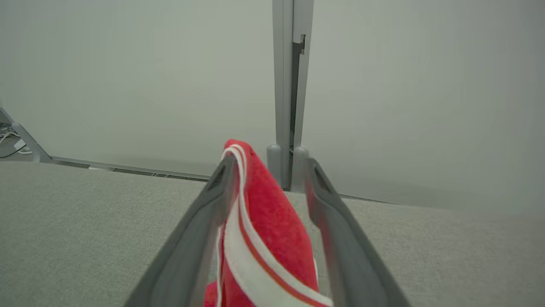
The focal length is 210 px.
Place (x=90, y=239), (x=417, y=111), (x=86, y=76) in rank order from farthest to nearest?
(x=86, y=76) → (x=417, y=111) → (x=90, y=239)

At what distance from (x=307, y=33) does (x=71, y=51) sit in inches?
21.78

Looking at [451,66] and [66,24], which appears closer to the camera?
[451,66]

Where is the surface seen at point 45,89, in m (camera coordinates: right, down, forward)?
(-0.656, -0.185, 0.564)

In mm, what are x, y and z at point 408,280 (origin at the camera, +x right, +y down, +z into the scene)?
(137, 129, 206)

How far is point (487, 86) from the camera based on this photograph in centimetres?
34.8

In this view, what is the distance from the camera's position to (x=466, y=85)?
0.356 metres

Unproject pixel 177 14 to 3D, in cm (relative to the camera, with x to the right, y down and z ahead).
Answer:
(-17.6, -26.0, 37.7)

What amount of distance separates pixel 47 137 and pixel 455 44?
1195 millimetres

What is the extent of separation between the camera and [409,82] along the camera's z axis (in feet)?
1.237

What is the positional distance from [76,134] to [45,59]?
0.852ft

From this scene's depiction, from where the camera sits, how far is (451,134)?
1.381 ft

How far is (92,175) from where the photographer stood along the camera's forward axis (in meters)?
0.342

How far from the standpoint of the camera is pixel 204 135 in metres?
0.567

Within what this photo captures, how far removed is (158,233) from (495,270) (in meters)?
0.381

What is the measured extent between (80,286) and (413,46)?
21.64 inches

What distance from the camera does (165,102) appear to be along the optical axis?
20.35 inches

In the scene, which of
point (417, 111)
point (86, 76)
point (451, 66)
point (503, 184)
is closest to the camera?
point (451, 66)

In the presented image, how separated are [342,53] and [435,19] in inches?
5.69

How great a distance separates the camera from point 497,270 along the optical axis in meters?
0.211

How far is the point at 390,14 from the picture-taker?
0.320 meters

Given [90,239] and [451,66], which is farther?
[451,66]

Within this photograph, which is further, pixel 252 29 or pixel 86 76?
pixel 86 76
